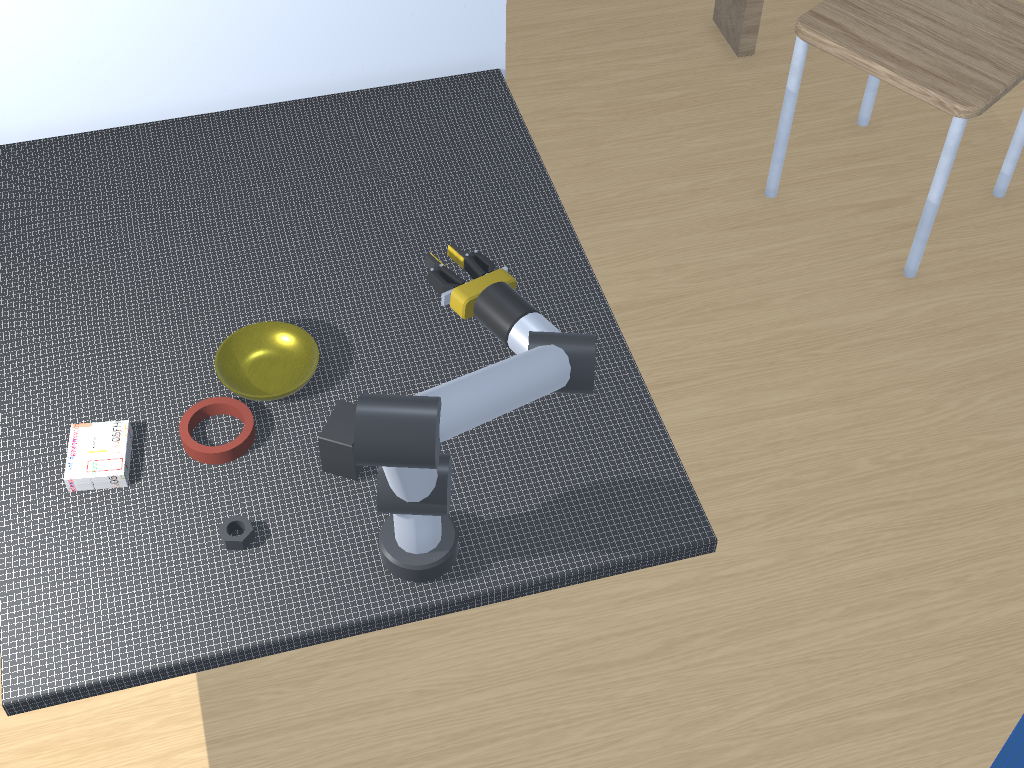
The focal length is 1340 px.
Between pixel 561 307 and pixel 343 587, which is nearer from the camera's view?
pixel 343 587

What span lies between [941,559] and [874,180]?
3.533 ft

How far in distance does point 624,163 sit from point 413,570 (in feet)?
5.789

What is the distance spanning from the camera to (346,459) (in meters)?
1.753

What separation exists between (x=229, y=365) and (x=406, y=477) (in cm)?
53.8

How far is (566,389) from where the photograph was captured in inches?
64.97

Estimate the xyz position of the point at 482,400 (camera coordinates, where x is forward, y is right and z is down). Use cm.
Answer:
(147.0, -3.2, 1.8)

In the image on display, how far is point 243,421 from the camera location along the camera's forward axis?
1842mm

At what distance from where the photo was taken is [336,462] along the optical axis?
176.5cm

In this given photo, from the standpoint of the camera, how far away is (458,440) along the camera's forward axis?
183.2 cm

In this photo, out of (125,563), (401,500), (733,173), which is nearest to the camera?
(401,500)

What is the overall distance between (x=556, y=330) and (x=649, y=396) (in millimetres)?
271

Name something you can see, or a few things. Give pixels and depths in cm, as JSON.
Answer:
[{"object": "block", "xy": [339, 442], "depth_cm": 173.2}, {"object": "bowl", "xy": [266, 360], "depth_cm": 191.9}]

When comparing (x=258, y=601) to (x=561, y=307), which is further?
(x=561, y=307)

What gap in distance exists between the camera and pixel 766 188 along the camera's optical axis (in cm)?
311.7

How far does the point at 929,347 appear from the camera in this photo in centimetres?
281.4

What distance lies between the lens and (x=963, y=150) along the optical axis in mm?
3253

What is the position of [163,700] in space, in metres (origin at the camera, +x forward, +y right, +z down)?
(2.247, -0.584, 0.530)
